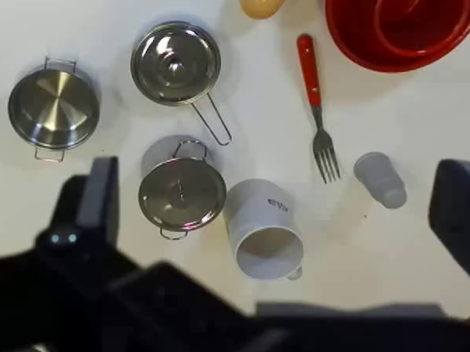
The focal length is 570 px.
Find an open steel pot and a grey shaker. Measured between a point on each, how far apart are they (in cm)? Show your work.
Open steel pot: pixel (54, 108), depth ≈ 65.5 cm
Grey shaker: pixel (379, 179), depth ≈ 68.3 cm
Difference in the image plane ≈ 39.2 cm
Depth difference = 68.3 - 65.5 = 2.8 cm
Distance = sqrt(difference in the image plane^2 + depth difference^2) = sqrt(39.2^2 + 2.8^2) = 39.3 cm
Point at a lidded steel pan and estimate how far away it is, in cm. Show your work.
Location: (176, 64)
Edge pixels: (175, 105), (216, 42)
Apparent size = sqrt((216 - 175)^2 + (105 - 42)^2) = 75 px
True size ≈ 8.3 cm
Distance = focal length * true size / apparent size = 570 * 8.3 / 75 = 63.1 cm
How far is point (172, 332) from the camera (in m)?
0.084
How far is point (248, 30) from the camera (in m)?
0.639
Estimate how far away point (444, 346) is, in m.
0.091
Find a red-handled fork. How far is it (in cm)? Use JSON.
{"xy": [310, 74], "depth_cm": 65.4}
